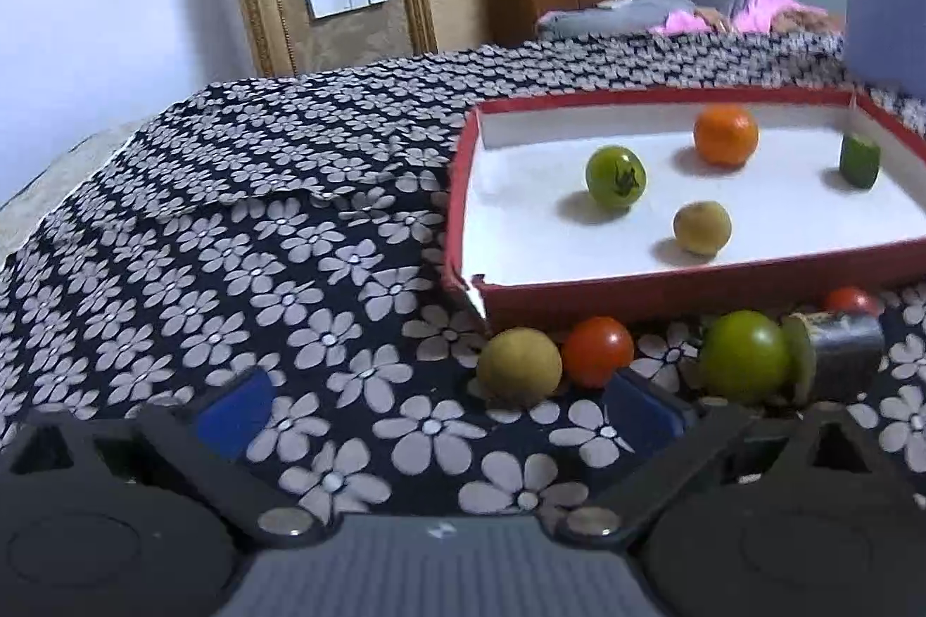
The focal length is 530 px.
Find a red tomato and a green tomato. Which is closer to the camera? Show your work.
Red tomato: pixel (598, 352), depth ≈ 17.9 cm
Green tomato: pixel (616, 176), depth ≈ 26.2 cm
Depths: 17.9 < 26.2
Answer: red tomato
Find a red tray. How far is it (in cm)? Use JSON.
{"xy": [725, 281], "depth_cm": 18.3}
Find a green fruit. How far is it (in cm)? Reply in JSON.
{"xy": [744, 357], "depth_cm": 15.4}
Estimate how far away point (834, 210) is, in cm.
24.2
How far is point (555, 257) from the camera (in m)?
0.251
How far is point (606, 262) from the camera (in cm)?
24.2
